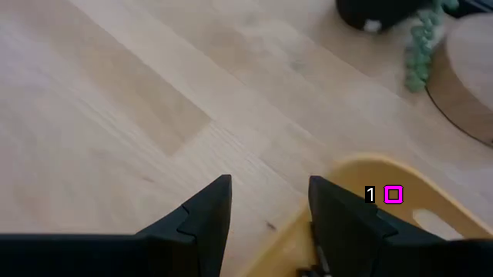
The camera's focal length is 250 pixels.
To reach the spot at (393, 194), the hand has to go right.
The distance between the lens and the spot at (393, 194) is 13.0 cm.
